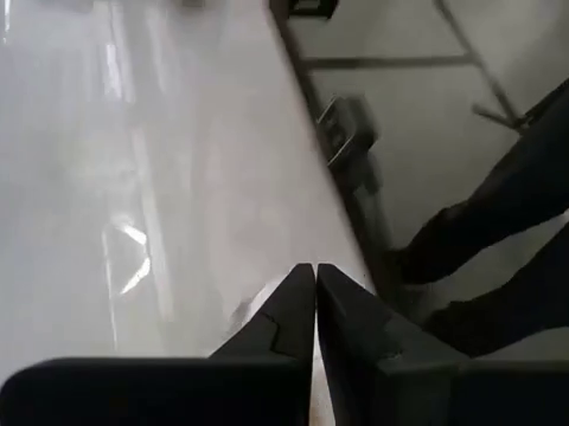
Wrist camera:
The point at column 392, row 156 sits 144.8 cm from the camera.
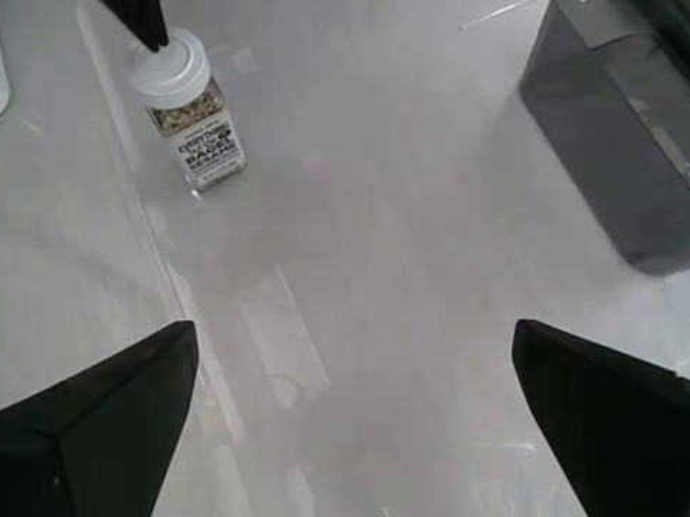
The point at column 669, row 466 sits 6.9 cm from the camera.
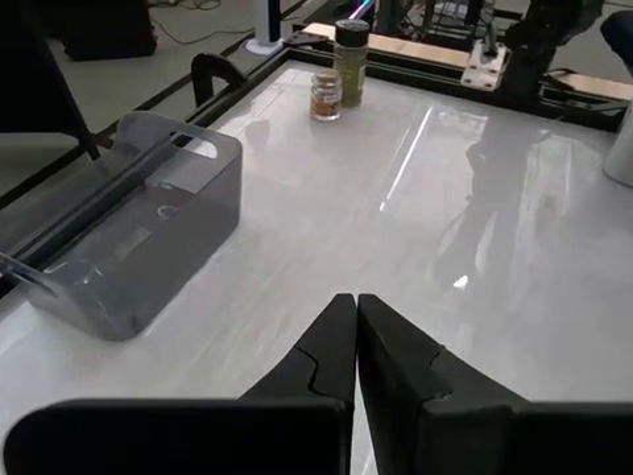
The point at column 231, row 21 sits 322.9 cm from the camera.
